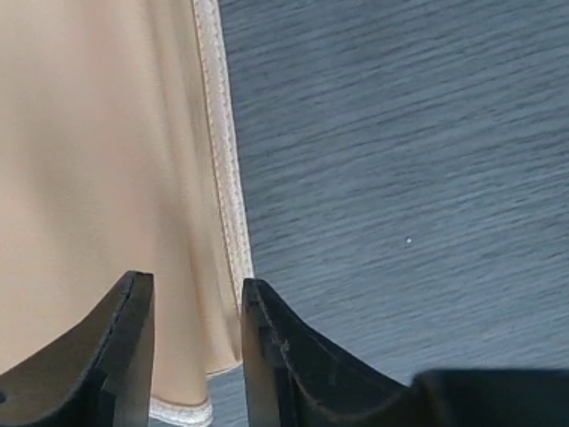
> How far do you reckon the spot at pixel [233, 173] is from the spot at pixel [332, 217]?
A) 16 mm
B) 35 mm
C) 76 mm
B
> Quick one: depth of the spot at pixel [383, 354]?
A) 383 mm
B) 207 mm
C) 1313 mm
D) 709 mm
B
> How far off is the spot at pixel [266, 382] from whoever took this picture?
A) 45 mm
B) 96 mm
B
> Camera-to-spot at pixel [233, 173] range?
A) 606 mm
B) 184 mm
C) 334 mm
B
> Does the spot at pixel [332, 217] lie beyond 98 mm of the camera?
A) Yes
B) No
A
> Estimate how far from the lens the spot at pixel [325, 241] is.
A) 194 mm
B) 417 mm
C) 895 mm
D) 90 mm
A
> How far would I have to move to get from the spot at pixel [273, 89] to the spot at pixel [325, 241] in a straight line?
A) 51 mm
B) 125 mm
C) 80 mm
A
